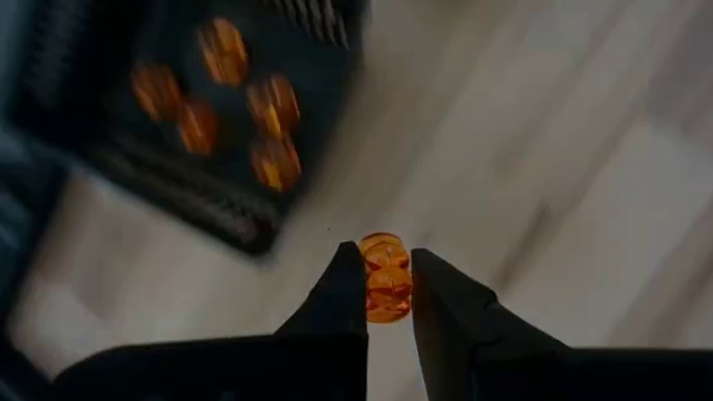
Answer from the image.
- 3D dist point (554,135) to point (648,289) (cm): 8
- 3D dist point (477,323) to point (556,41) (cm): 15
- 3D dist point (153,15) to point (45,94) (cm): 7
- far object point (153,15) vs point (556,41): point (153,15)
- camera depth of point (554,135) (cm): 17
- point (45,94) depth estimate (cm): 19
